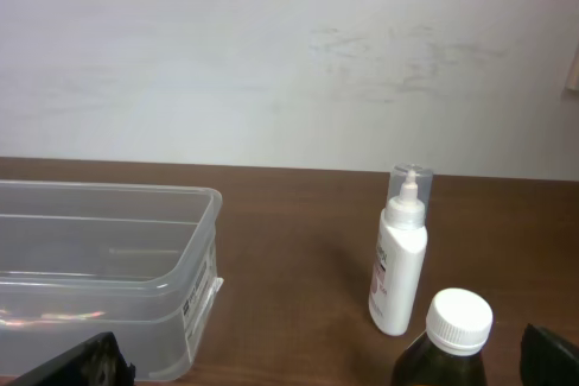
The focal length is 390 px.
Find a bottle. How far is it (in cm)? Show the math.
Location: (439, 384)
Endpoints: (400, 356), (481, 361)
Apparent span = √((481 - 400)² + (361 - 356)²) = 81 px
Real span ≈ 4.3 cm
Depth = focal length · real span / apparent span = 390 · 4.3 / 81 = 20.7 cm
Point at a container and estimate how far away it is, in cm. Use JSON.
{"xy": [69, 260], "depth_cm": 37.1}
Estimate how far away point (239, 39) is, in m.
0.54
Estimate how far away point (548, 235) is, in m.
0.47
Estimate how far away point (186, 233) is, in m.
0.35
